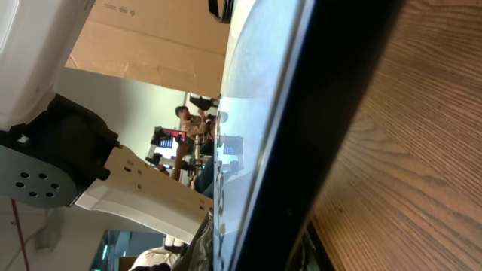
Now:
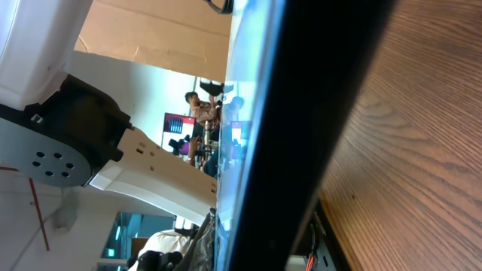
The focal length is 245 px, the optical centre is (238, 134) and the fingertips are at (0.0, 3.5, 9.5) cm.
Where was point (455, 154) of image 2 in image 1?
[433, 168]
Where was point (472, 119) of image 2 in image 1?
[446, 134]
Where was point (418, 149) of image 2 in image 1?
[399, 163]
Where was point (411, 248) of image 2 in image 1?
[397, 260]
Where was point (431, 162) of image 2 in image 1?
[412, 175]
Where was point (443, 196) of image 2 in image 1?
[424, 209]
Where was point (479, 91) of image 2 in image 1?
[451, 108]
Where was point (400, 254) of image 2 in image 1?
[387, 266]
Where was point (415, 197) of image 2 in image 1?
[398, 210]
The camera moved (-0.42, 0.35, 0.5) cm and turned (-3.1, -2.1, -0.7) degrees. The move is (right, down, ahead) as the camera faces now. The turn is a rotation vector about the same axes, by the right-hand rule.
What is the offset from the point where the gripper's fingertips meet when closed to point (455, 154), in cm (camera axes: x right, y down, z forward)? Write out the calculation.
In image 1: (433, 168)
Lens distortion: small
With the camera's turn undone = (433, 168) rotated by (3.1, 2.1, 0.7) degrees = (446, 158)
Disparity in x = 446 - 455 = -9 px, too small to triangulate
Estimated depth ≈ 23.2 cm
Right of the camera ≈ 20.8 cm
Down from the camera ≈ 2.0 cm
Offset = (right, down, depth) - fingertips = (20.8, 2.0, 23.2) - (0.0, 3.5, 9.5) = (20.8, -1.5, 13.7) cm
Is that point where the fingertips would close? no
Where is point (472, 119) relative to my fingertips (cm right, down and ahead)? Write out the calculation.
In image 1: (446, 134)
Lens distortion: small
With the camera's turn undone = (446, 134) rotated by (3.1, 2.1, 0.7) degrees = (462, 123)
Disparity in x = 462 - 472 = -10 px
Pixels from centre = 462 - 238 = 224 px
Depth = (focal length * move right - pixels from centre * move ahead) / disparity = (245 * (-0.42) - 224 * 0.5) / (-10) = (-102.9 - 112) / (-10) = -214.9 / (-10) = 21.5 cm
Right of the camera ≈ 20.7 cm
Down from the camera ≈ -1.3 cm
Offset = (right, down, depth) - fingertips = (20.7, -1.3, 21.5) - (0.0, 3.5, 9.5) = (20.7, -4.8, 12.0) cm
Is that point where the fingertips would close? no
